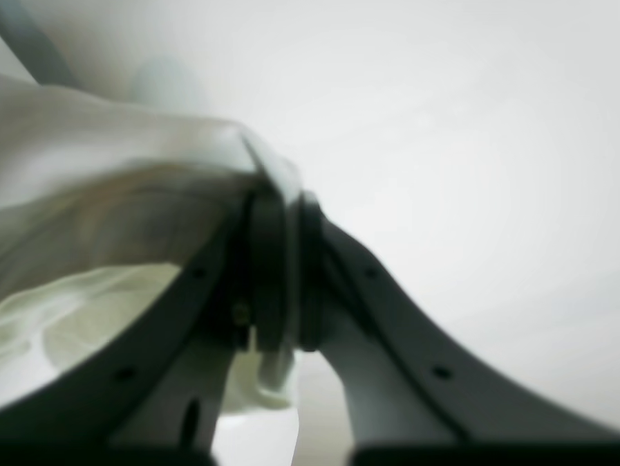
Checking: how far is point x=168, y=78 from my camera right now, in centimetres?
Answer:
57.8 cm
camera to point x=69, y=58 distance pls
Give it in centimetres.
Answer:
58.4 cm
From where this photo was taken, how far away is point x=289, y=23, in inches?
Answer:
20.7 in
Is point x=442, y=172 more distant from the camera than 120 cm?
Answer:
no
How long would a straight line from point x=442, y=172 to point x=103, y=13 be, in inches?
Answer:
22.0 in
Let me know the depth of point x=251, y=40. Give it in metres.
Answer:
0.540 m
